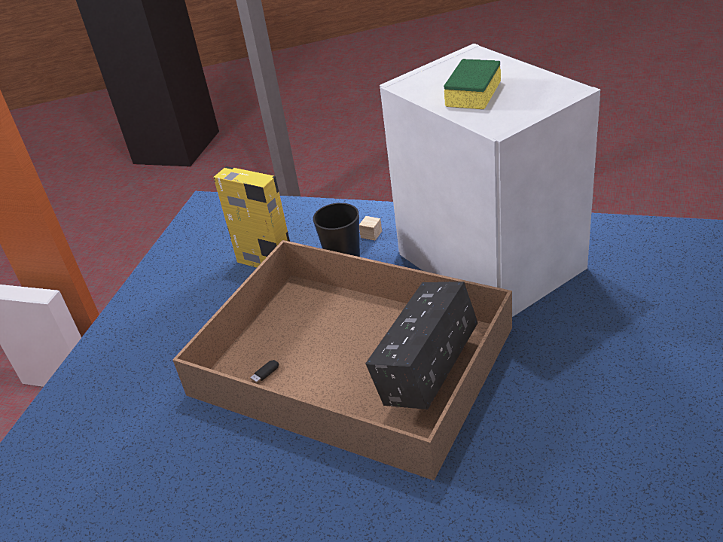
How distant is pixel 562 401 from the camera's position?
3.504 ft

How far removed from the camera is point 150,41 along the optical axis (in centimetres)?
316.5

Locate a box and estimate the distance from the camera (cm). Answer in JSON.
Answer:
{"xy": [251, 213], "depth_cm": 130.4}

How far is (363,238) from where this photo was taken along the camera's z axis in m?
1.418

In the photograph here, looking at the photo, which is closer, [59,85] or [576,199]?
[576,199]

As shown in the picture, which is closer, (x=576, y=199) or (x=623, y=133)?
(x=576, y=199)

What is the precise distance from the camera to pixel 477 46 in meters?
1.246

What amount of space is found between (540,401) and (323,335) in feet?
1.147

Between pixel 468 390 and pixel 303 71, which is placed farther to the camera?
pixel 303 71

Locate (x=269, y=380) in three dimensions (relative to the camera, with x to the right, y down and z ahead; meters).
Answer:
(-0.136, 0.163, 1.163)

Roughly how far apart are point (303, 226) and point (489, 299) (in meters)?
0.443

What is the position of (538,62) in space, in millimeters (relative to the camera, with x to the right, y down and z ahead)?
(889, -1044, 3927)

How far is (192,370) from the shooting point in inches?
43.71

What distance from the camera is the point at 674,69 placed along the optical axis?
369.4 cm

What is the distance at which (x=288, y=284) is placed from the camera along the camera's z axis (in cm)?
133.7

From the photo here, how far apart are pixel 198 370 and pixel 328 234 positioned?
1.035 ft

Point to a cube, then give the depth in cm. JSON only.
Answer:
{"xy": [370, 228], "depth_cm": 139.6}

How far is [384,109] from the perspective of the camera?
3.912ft

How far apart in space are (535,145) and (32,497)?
82.3 cm
